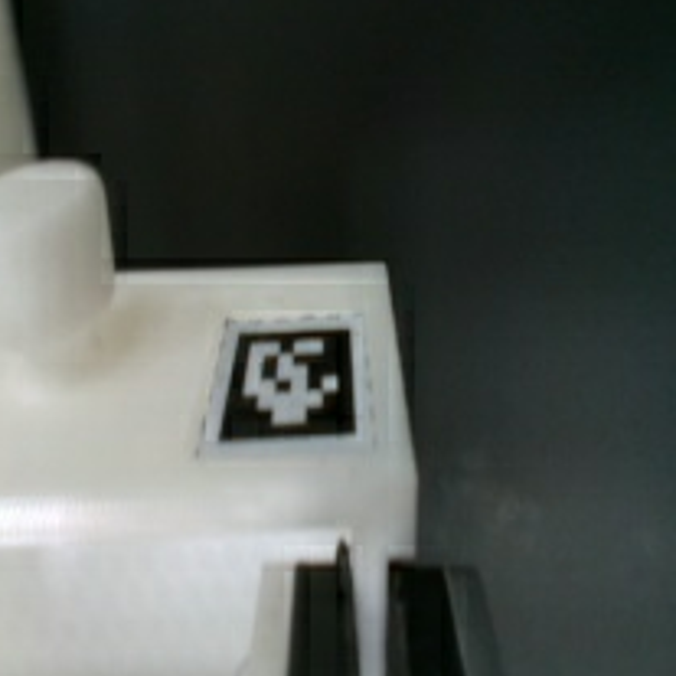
- sensor-to-spot at pixel x=576, y=517 distance (cm): 14.1
- the spot at pixel x=595, y=667 range from camera (cm): 15.0
- the spot at pixel x=207, y=57 camera range (cm): 13.2
